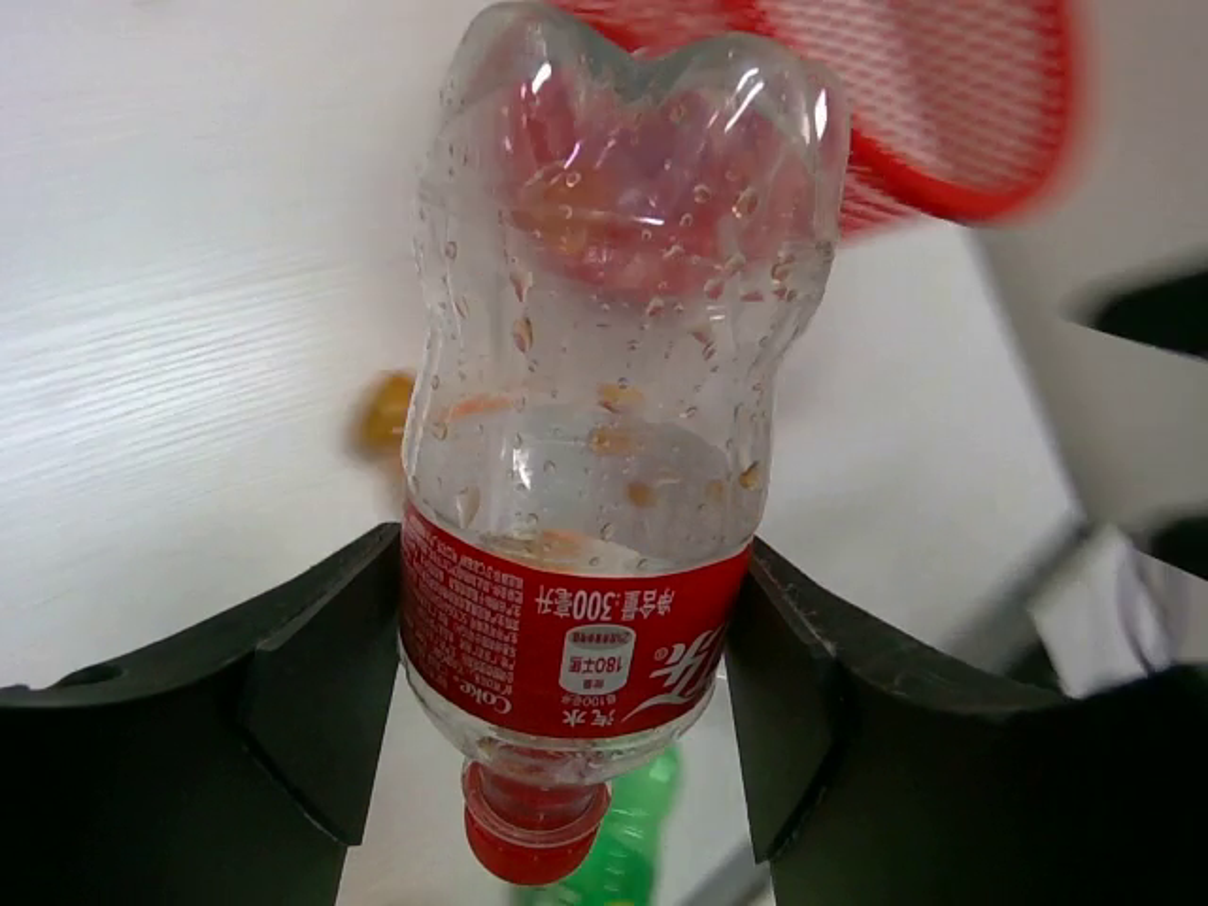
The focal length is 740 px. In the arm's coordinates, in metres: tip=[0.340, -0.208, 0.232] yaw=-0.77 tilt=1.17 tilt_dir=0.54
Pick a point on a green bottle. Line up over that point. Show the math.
Green bottle: at (618, 876)
Going straight down, the gripper lands at: (563, 543)
Offset right in the image ≈ 0.125 m
Offset up in the image ≈ -0.126 m
Image right, in the arm's axes = (cos(yaw), sin(yaw)) = (cos(-0.77), sin(-0.77)) = (0.718, -0.696)
Image up, in the arm's axes = (-sin(yaw), cos(yaw)) = (0.696, 0.718)
Move = offset right × image right + offset up × image up = 0.125 × (0.718, -0.696) + (-0.126) × (0.696, 0.718) = (0.002, -0.177) m
Target = tip + move = (0.340, -0.208) + (0.002, -0.177) = (0.342, -0.385) m
Distance to move = √(0.002² + (-0.177)²) = 0.177 m
Lined up to begin with (within 0.02 m)? 0.177 ≥ 0.02, so no
